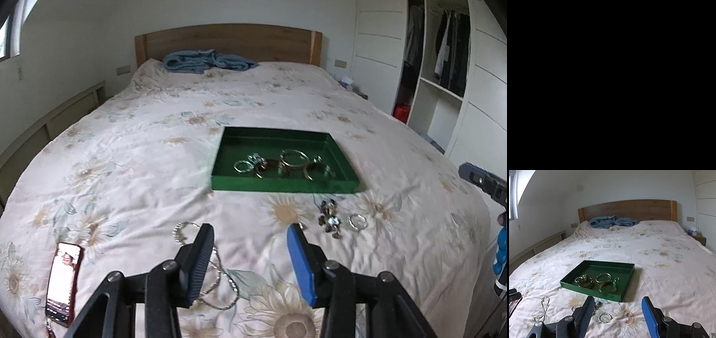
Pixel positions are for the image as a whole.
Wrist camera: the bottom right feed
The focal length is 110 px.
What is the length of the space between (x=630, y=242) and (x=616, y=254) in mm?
276

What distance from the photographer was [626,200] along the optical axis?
1736 mm

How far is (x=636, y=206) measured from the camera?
1.722 metres

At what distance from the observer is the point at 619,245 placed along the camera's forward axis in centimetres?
90.2

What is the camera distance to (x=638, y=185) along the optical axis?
1619 mm

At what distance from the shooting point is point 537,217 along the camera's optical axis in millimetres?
1459

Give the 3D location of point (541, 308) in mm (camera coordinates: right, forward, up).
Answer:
(-300, 327, -211)

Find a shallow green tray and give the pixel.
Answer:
(626,284)

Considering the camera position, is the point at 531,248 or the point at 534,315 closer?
the point at 534,315

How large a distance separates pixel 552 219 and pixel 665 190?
219.5 centimetres

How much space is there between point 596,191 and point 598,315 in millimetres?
2109

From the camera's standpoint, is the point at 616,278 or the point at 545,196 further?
the point at 545,196

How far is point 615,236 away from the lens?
3.989ft

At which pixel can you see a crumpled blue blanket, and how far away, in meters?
(612, 221), 1.611 meters

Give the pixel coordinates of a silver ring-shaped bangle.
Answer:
(605, 317)

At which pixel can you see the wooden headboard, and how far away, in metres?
(628, 209), 1.782 metres

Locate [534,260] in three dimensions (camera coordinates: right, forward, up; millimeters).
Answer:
(-774, 848, -30)

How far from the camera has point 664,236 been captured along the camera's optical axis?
1037 millimetres

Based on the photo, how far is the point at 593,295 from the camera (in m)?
0.375

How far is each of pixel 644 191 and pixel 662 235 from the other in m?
1.085

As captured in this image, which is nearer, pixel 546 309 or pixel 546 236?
pixel 546 309
